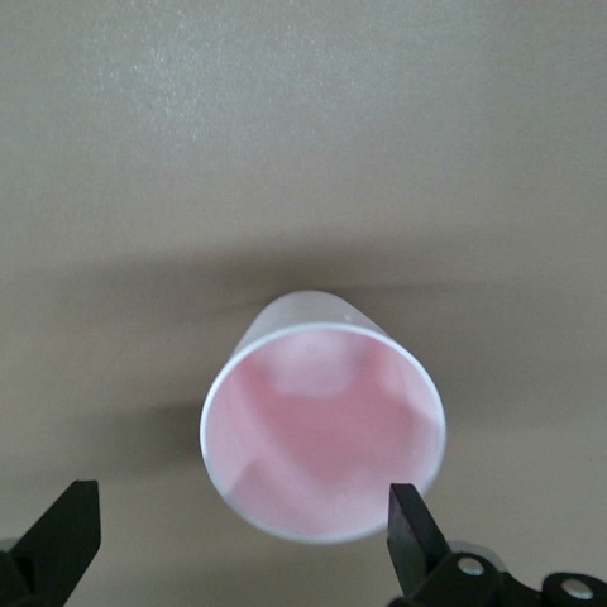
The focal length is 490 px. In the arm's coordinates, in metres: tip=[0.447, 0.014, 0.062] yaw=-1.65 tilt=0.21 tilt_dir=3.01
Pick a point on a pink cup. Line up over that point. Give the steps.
Pink cup: pixel (319, 449)
Where the gripper would land: (246, 494)
Gap right in the image ≈ 0.027 m
Gap up in the image ≈ -0.005 m, after correcting for the viewing angle (in raw pixels, the point is above the landing spot)
Image right, in the arm's axes = (cos(yaw), sin(yaw)) = (cos(-1.65), sin(-1.65)) = (-0.079, -0.997)
Image up, in the arm's axes = (-sin(yaw), cos(yaw)) = (0.997, -0.079)
Move = gap right × image right + gap up × image up = 0.027 × (-0.079, -0.997) + (-0.005) × (0.997, -0.079) = (-0.007, -0.027) m
Goal = tip + move = (0.447, 0.014) + (-0.007, -0.027) = (0.440, -0.013) m
Length of the move = √((-0.007)² + (-0.027)²) = 0.028 m
Lined up before moving (within 0.02 m)? 0.028 ≥ 0.02, so no
